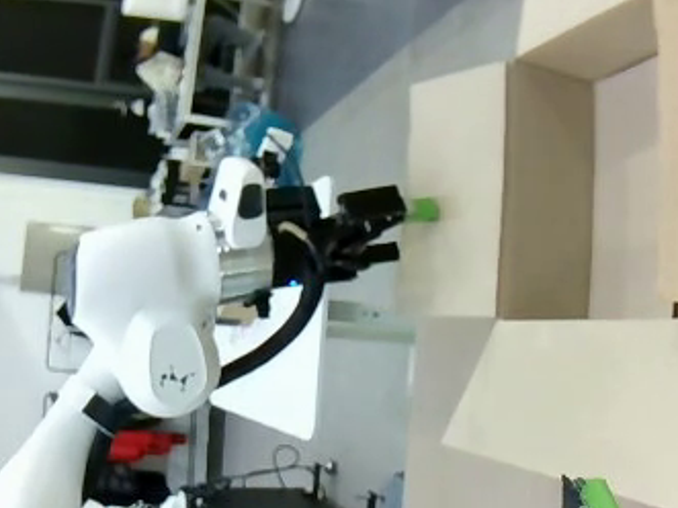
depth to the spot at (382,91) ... 3.371 m
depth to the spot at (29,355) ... 4.807 m
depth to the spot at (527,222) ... 0.658 m
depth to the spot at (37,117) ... 4.882 m
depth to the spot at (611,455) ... 0.439 m
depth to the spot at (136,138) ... 5.071 m
